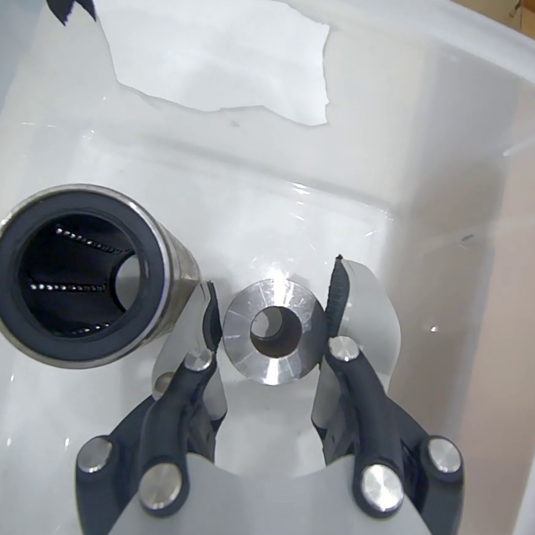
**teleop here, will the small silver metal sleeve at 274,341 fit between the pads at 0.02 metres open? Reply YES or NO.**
NO

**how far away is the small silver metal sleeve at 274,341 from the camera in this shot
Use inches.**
About 4.3 inches from the camera.

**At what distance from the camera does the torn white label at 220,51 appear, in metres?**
Estimated at 0.089 metres.

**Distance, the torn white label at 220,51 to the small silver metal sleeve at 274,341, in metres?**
Roughly 0.097 metres in a straight line.

